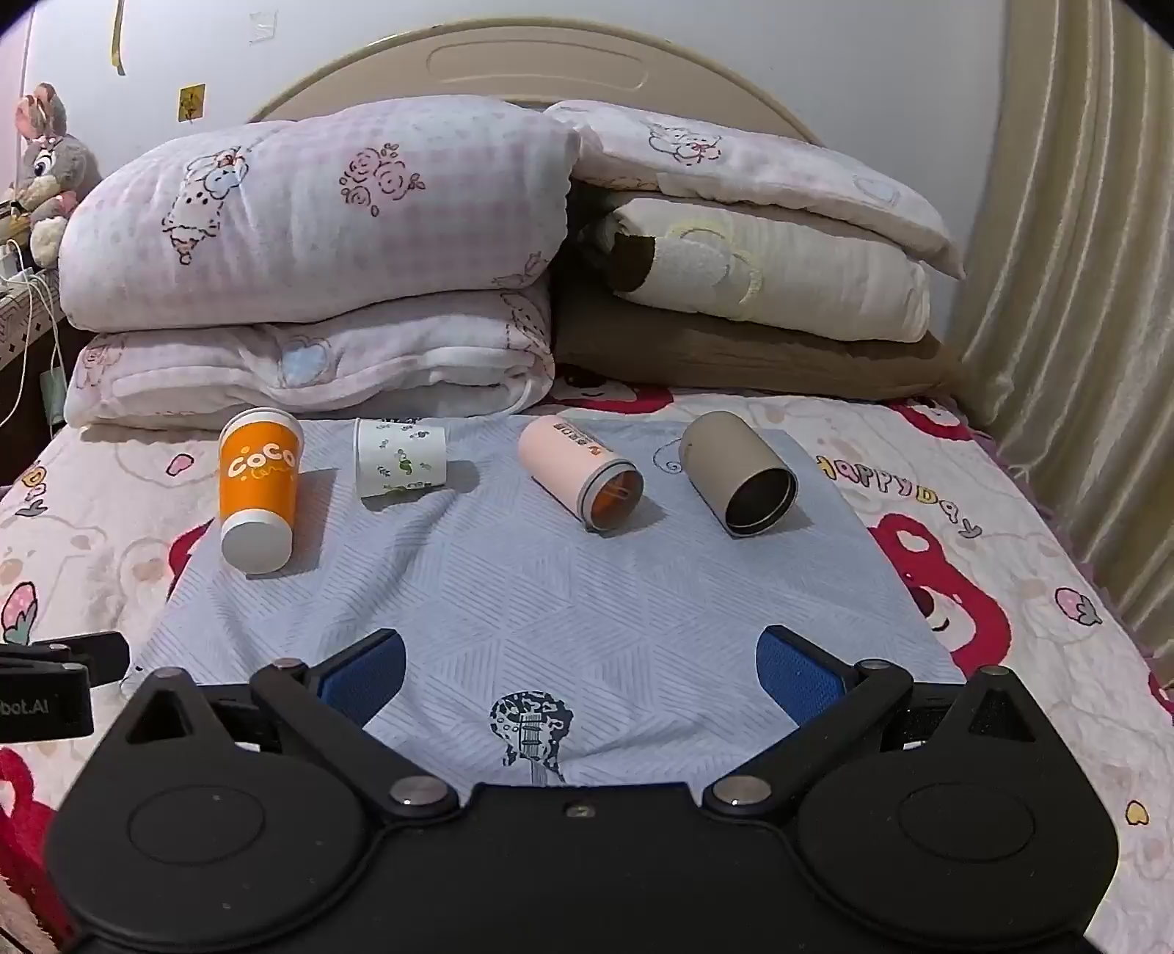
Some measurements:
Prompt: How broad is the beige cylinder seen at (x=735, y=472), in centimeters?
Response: 7.4 cm

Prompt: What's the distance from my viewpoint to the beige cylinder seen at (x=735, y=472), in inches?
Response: 17.5 in

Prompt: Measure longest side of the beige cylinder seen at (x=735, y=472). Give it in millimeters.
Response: 120 mm

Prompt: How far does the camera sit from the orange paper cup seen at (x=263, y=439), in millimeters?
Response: 415 mm

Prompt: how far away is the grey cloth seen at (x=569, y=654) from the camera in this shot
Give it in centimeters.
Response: 36.8 cm

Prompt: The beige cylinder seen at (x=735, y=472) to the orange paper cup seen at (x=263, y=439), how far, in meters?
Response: 0.407 m

